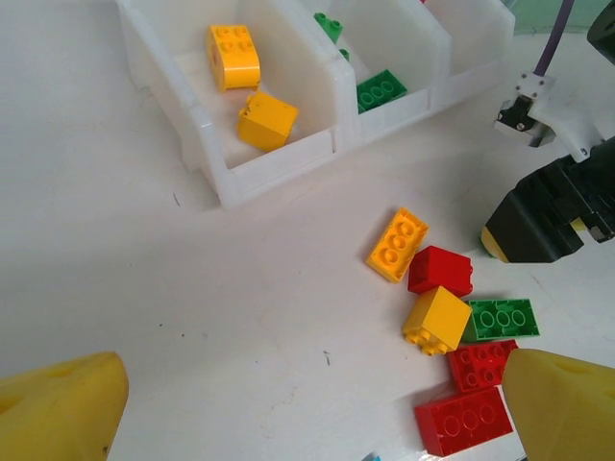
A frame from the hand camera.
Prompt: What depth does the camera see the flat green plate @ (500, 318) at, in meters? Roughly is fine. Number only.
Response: 0.32

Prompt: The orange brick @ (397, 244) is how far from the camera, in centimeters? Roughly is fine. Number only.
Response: 32

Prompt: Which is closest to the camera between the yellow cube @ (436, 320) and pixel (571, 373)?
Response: pixel (571, 373)

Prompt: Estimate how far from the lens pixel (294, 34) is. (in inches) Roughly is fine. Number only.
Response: 12

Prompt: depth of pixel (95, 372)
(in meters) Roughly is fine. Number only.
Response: 0.08

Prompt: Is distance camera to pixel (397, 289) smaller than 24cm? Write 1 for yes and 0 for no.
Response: 0

